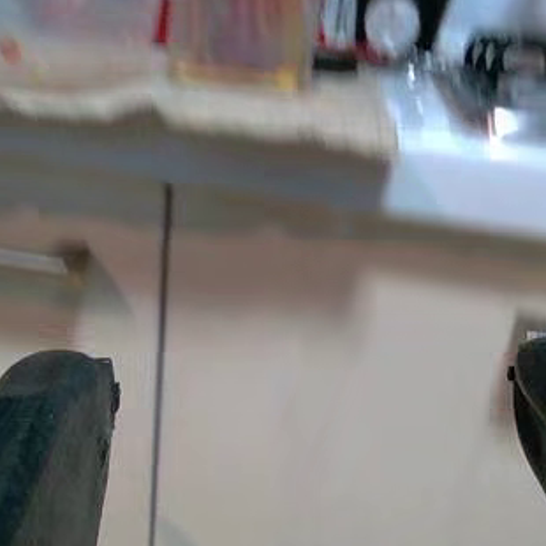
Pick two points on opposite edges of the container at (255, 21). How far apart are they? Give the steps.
Actual span ≈ 8.7 cm
Edges: (172, 15), (318, 26)
Span in the image = √((318 - 172)² + (26 - 15)²) = 146 px
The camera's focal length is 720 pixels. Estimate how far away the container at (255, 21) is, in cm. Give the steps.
Distance from the camera = focal length × actual span / span in the image = 720 × 8.7 / 146 = 42.9 cm
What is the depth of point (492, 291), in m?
0.37
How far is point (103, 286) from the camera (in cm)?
40.8
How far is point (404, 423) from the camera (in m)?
0.41
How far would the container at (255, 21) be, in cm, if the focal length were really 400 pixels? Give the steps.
Distance from the camera = focal length × actual span / span in the image = 400 × 8.7 / 146 = 23.8 cm
